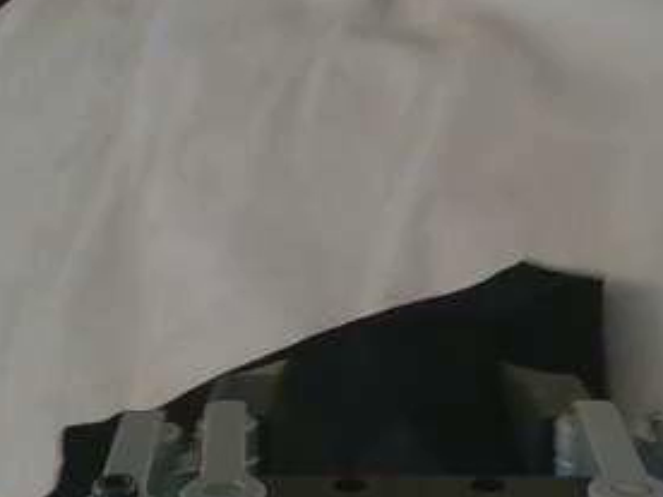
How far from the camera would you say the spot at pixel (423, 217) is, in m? 0.333
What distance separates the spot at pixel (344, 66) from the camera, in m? 0.436
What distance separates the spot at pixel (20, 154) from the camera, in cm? 67.7
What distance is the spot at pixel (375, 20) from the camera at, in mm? 449
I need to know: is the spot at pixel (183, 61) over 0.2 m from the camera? yep
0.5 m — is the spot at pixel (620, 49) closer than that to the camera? yep
